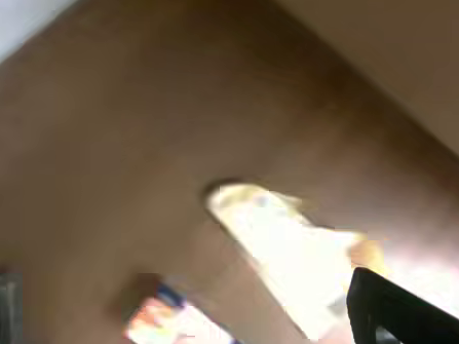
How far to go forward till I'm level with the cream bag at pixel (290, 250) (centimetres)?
29.7 cm in the pointing direction.
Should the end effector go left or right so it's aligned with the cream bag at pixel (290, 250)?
Right.
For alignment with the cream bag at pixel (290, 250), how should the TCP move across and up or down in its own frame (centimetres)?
Move the gripper 14.5 cm to the right and 23.1 cm down.
